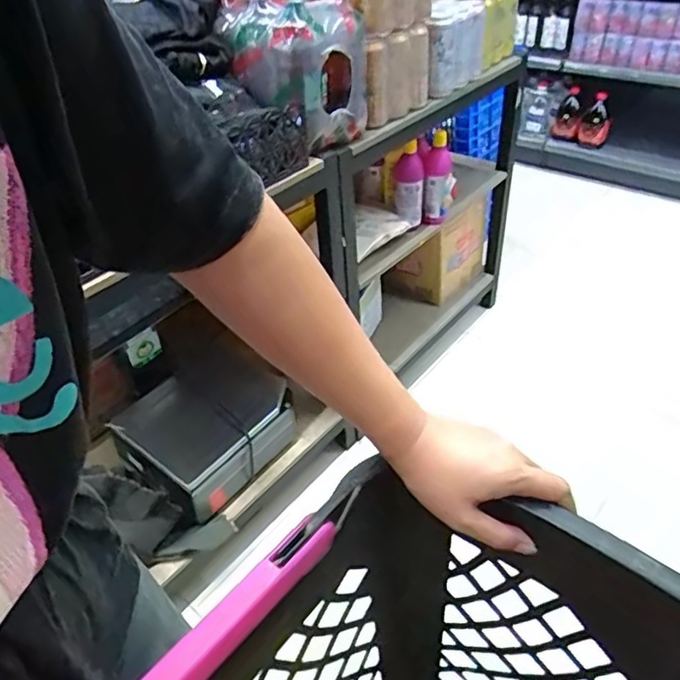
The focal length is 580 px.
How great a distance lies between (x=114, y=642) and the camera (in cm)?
48.2

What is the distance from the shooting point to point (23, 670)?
0.349 m

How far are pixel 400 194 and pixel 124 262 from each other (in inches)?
46.90

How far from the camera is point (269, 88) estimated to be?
99.2 centimetres

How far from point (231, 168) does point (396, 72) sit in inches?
36.11

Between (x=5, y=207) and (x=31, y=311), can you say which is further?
(x=31, y=311)

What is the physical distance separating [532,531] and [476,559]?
0.266 ft

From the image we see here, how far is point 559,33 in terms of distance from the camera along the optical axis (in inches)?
88.48

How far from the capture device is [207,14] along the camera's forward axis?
103.7 centimetres

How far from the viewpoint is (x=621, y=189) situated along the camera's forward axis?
261.0cm

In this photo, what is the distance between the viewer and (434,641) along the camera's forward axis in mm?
609

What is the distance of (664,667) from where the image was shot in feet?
1.366

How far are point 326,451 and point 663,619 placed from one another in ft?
3.925

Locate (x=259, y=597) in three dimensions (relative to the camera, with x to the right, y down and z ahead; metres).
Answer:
(-0.058, 0.184, 0.415)

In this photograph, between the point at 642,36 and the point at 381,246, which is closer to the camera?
the point at 381,246

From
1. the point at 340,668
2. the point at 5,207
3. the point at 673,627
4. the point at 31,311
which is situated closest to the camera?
the point at 5,207

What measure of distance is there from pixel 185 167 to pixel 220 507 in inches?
41.98

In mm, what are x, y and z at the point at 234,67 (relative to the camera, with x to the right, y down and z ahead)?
(-190, -492, 1028)

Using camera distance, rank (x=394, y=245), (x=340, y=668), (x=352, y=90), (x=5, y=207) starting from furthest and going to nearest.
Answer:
(x=394, y=245) > (x=352, y=90) > (x=340, y=668) > (x=5, y=207)

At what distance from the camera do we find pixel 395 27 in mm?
1068

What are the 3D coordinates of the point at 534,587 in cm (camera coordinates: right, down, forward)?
(15.8, 20.1, 47.7)

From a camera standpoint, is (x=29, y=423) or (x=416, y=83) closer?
(x=29, y=423)

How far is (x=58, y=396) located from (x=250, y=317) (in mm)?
151
